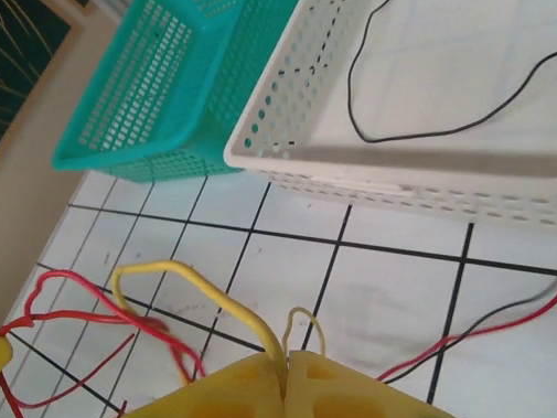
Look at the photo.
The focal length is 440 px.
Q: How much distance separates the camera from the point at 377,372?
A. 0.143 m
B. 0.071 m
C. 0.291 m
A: C
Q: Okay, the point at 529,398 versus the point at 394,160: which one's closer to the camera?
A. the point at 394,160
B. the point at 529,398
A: B
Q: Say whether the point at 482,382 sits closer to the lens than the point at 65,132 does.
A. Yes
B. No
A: A
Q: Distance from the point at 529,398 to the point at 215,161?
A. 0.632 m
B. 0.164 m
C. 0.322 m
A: C
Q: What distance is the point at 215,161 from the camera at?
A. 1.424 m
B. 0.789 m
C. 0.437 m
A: C
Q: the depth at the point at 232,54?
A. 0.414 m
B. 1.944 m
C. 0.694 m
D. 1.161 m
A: A
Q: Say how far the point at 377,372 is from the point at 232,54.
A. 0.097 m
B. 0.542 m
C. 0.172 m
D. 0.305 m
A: D
